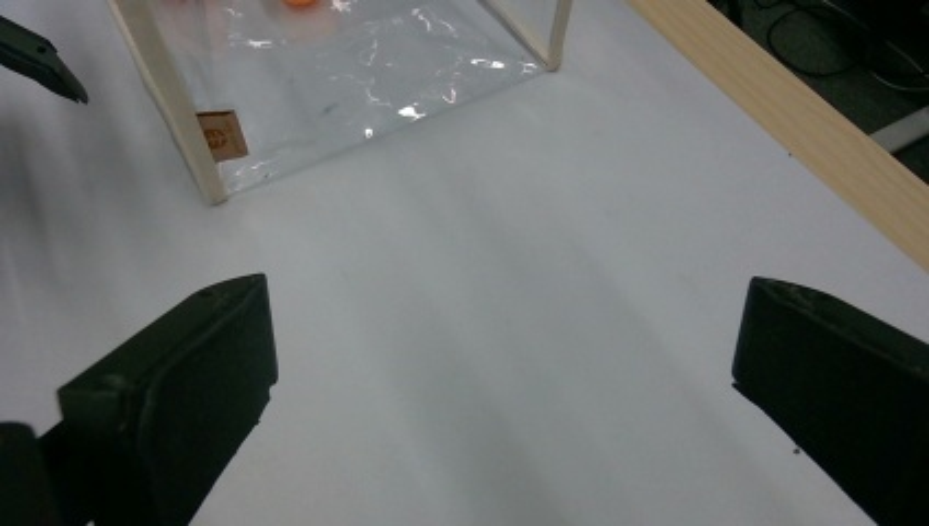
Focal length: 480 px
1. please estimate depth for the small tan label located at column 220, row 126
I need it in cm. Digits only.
23.6
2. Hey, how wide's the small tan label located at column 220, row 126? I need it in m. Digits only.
0.017
